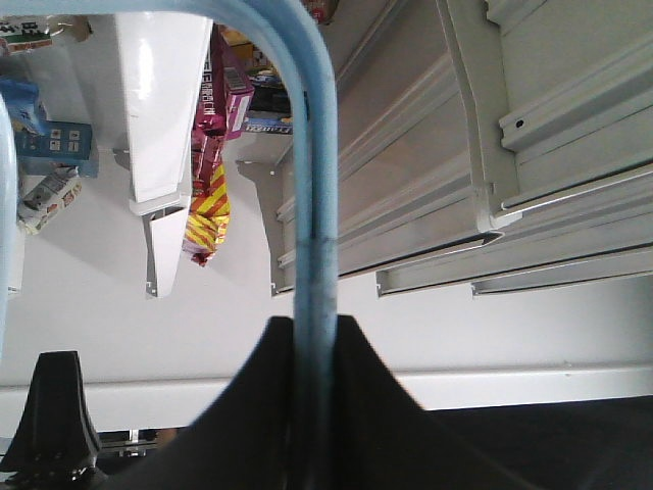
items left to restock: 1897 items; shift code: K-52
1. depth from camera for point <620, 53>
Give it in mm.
333 mm
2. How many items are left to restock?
1897 items
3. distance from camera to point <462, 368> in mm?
1515 mm
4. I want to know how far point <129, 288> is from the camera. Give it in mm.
1240 mm
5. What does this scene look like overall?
It shows pale shelving, with colorful packaged goods on the left and mostly bare shelves on the right. The view is tilted, and dark, blurry shapes fill part of the bottom edge.
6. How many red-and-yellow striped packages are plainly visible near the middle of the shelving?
One
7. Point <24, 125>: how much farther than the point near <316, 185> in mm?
794 mm
